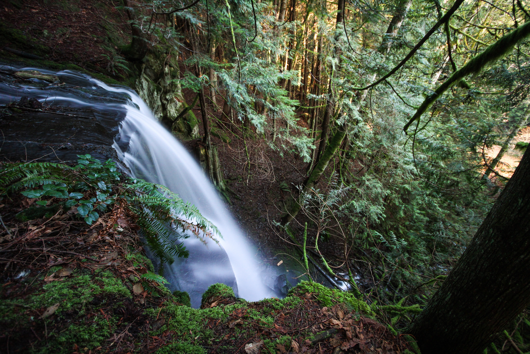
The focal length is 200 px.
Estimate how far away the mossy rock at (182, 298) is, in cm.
247.5
